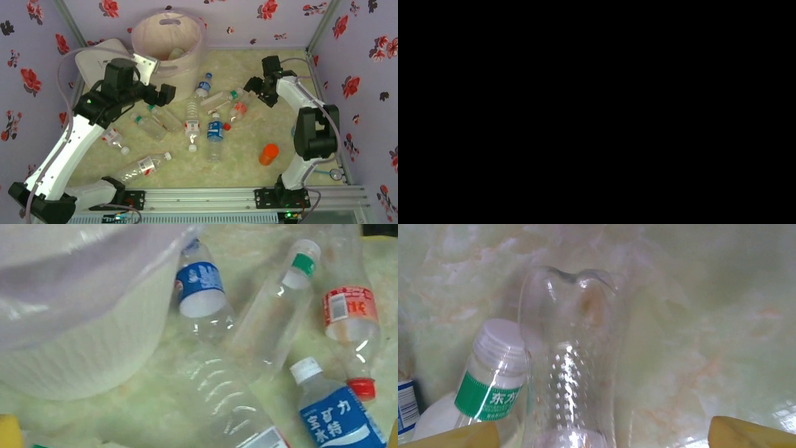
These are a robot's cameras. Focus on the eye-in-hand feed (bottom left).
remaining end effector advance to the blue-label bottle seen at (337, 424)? approximately 18.7 cm
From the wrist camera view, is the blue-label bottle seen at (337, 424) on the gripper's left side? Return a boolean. false
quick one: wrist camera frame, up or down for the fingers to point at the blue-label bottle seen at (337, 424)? down
